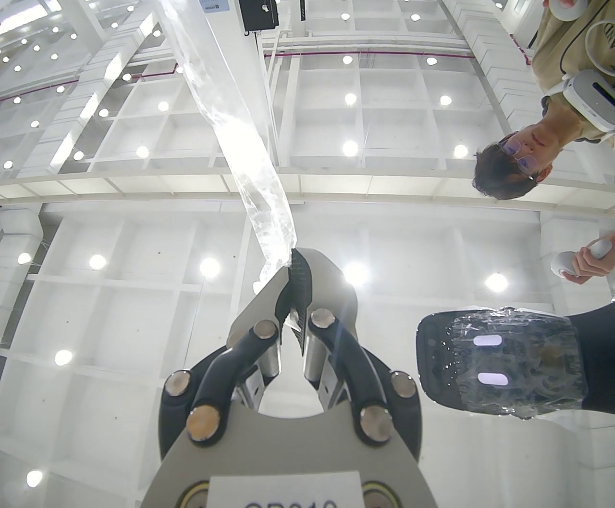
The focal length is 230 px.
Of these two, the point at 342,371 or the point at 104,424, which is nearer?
the point at 342,371

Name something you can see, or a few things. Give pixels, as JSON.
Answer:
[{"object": "clear plastic bag", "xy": [251, 187]}]

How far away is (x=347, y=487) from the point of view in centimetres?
4.7

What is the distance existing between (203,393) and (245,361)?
0.014m

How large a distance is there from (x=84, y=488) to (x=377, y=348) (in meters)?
4.655

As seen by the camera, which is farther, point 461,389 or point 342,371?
point 461,389

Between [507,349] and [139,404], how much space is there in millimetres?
4529

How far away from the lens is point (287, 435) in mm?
57

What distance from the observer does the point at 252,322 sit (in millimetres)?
89

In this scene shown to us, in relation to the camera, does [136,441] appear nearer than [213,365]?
No

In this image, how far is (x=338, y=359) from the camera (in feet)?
0.242

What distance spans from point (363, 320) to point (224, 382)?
328.2 cm

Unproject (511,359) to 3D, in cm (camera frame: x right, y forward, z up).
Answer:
(27.6, 28.4, -13.2)

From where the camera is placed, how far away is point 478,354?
0.318m

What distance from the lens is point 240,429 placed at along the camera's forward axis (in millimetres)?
58

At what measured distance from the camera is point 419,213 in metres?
3.486

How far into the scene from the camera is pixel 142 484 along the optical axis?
3098 mm

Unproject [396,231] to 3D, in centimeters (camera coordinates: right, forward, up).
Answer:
(146.4, 348.2, 35.8)
